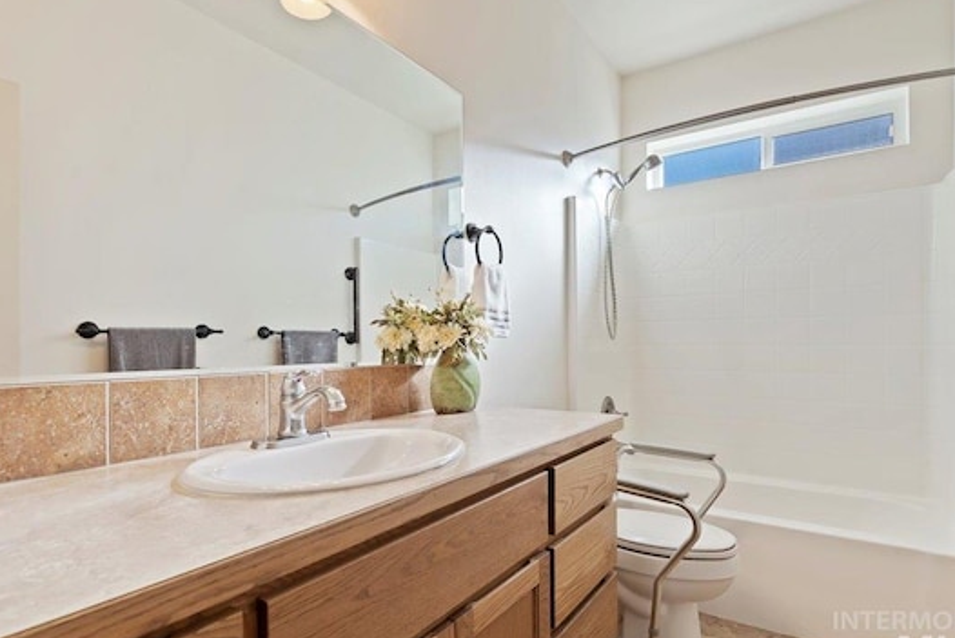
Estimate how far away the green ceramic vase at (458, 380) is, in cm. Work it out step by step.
Endpoints: (454, 347), (454, 414)
Actual size: about 19.7 cm
Size in the image = 414 - 347 = 67 px
Focal length: about 520 px
Depth = focal length * actual size / size in the image = 520 * 19.7 / 67 = 152.9 cm
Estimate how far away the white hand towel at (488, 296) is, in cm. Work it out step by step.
Endpoints: (488, 264), (492, 336)
Actual size: about 24.1 cm
Size in the image = sqrt((492 - 488)^2 + (336 - 264)^2) = 72 px
Depth = focal length * actual size / size in the image = 520 * 24.1 / 72 = 174.1 cm
